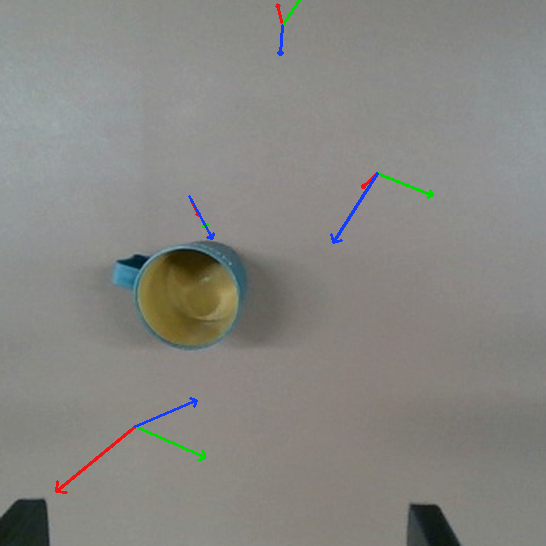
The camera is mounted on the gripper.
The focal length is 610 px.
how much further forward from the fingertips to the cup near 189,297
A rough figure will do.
Something like 40 centimeters.
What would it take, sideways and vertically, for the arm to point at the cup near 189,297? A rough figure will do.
Approximately 6 centimeters left and 1 centimeter up.
